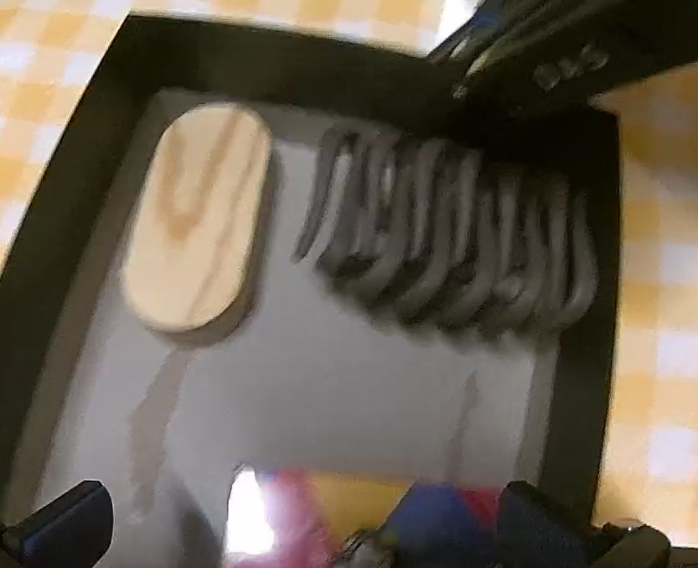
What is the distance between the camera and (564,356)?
0.654 ft

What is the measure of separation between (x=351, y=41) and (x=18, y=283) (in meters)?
0.131

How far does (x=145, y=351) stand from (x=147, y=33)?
11.7 centimetres

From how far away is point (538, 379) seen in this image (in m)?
0.223

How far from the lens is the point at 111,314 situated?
0.223m

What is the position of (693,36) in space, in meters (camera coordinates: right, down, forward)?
(0.066, -0.048, 0.100)

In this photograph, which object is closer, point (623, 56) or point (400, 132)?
point (623, 56)

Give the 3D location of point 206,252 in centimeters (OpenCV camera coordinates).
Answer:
(-4.9, -1.1, 21.5)

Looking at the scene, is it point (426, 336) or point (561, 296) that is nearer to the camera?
point (561, 296)

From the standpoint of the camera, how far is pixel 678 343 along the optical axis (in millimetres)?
226

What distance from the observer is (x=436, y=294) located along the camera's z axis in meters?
0.197

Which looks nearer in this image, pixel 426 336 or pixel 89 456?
pixel 89 456

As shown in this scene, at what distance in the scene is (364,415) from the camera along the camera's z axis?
218 mm

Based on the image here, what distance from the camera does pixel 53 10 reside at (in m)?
0.266

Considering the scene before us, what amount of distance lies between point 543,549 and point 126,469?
0.488 feet

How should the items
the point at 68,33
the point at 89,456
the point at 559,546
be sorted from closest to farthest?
the point at 559,546 → the point at 89,456 → the point at 68,33

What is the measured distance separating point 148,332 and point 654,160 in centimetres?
22.8

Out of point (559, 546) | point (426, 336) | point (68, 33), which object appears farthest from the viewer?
point (68, 33)

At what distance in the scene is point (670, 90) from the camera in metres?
0.271

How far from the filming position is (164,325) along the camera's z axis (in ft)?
0.668

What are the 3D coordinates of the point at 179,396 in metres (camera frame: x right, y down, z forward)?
(-0.060, 0.040, 0.216)

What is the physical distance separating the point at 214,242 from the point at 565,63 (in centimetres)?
13.5

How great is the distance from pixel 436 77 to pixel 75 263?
139 millimetres
